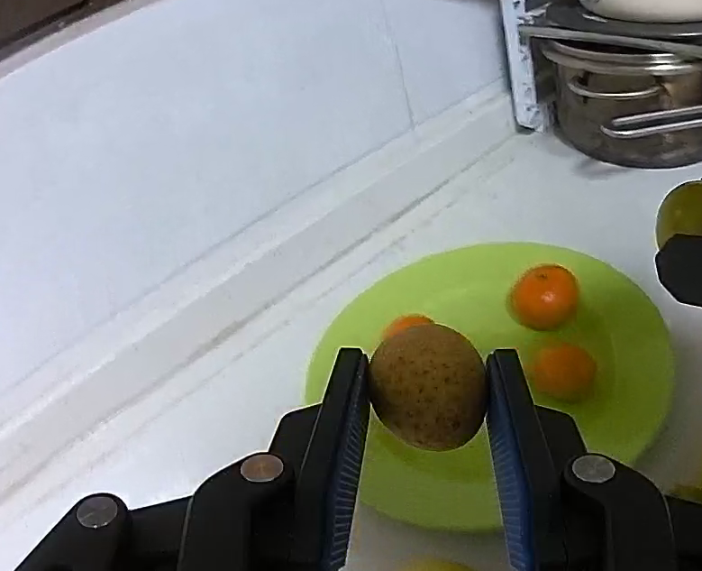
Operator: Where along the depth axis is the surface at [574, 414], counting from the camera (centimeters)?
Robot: Its depth is about 28.5 cm.
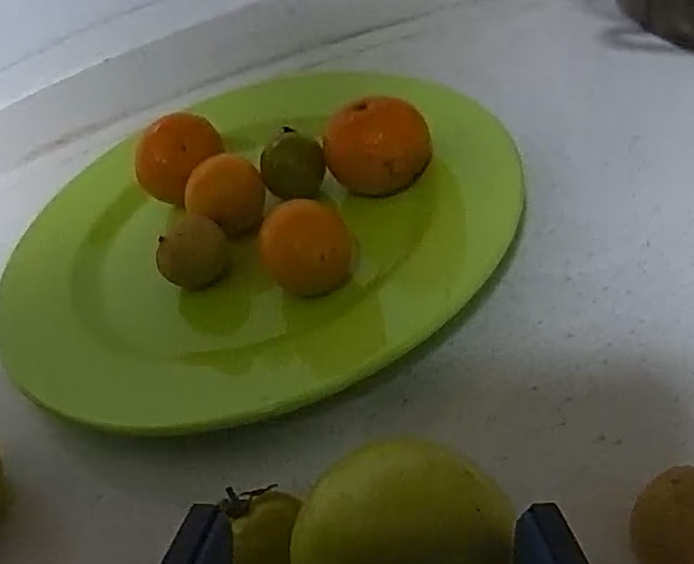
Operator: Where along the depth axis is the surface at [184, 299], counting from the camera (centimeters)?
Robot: Its depth is about 24.6 cm.
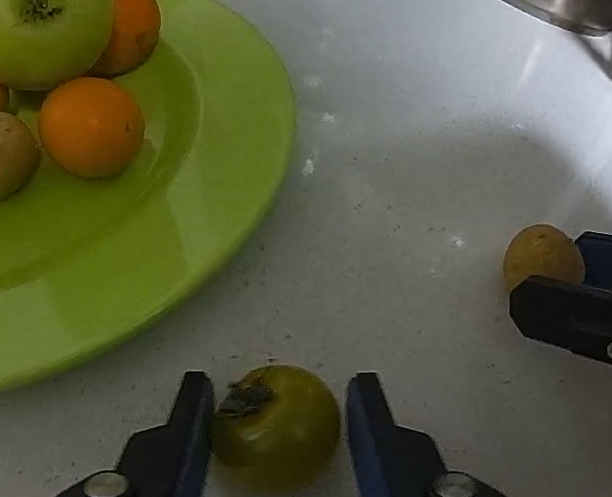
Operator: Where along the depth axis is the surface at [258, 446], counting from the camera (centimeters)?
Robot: Its depth is about 10.2 cm.
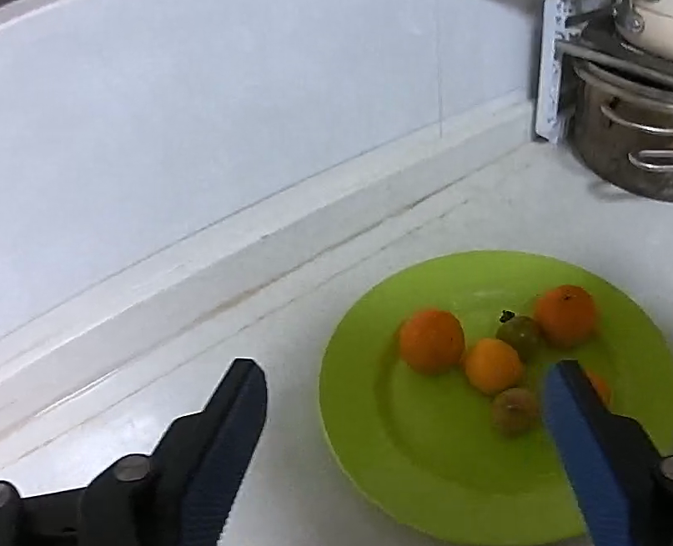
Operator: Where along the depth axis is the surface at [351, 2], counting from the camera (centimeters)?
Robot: Its depth is about 33.5 cm.
